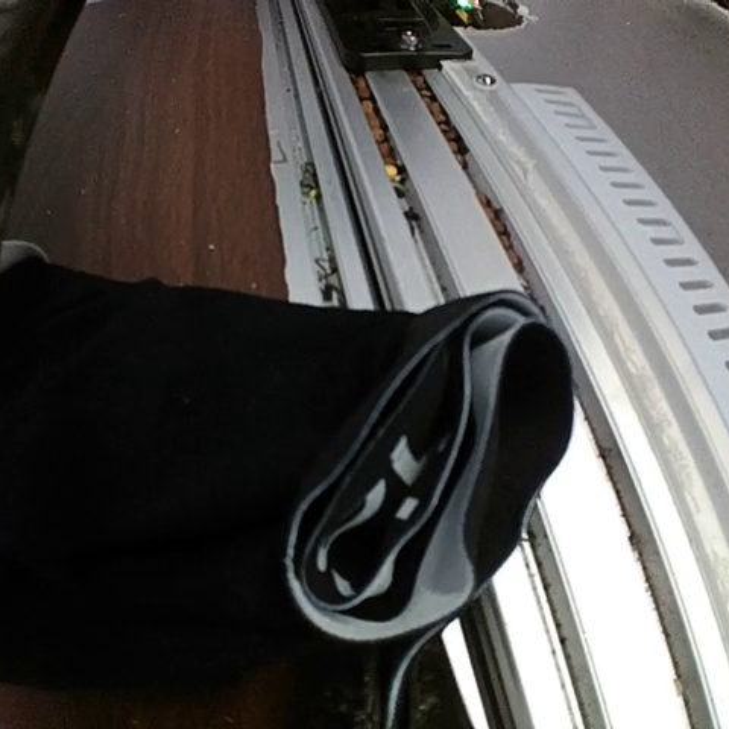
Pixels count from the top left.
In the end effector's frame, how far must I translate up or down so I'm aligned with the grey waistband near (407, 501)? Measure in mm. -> up 26 mm
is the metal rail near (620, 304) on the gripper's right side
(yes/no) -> yes
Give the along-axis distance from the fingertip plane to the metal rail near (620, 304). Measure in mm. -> 91 mm
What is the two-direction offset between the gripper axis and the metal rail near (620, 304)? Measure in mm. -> right 74 mm; up 43 mm
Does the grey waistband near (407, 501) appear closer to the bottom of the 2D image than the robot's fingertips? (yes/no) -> no
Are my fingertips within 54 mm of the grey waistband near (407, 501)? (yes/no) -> yes
